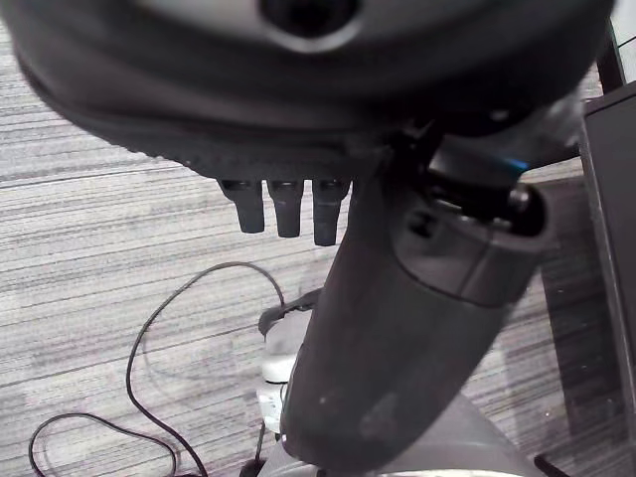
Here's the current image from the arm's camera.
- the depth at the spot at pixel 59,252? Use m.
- About 0.53 metres
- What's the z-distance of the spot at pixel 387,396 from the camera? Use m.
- About 0.08 metres
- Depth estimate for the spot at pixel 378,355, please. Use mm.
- About 71 millimetres
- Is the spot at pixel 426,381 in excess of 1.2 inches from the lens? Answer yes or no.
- Yes
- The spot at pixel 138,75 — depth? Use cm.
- About 4 centimetres
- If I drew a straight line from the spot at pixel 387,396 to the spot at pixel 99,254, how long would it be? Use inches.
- About 25 inches
